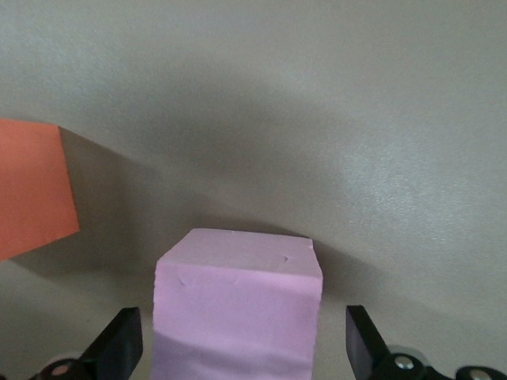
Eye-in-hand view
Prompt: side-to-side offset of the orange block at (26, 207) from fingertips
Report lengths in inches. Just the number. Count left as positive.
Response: 4.0

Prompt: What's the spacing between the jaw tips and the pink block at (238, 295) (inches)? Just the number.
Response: 1.6

